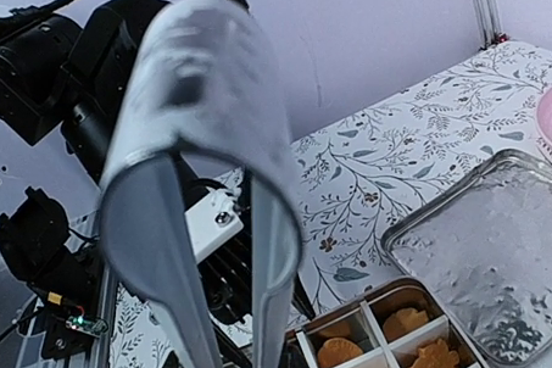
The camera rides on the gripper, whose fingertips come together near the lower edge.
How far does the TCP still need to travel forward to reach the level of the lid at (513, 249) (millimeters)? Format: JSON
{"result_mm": 156}
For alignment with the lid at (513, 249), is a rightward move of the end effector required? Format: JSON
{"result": true}
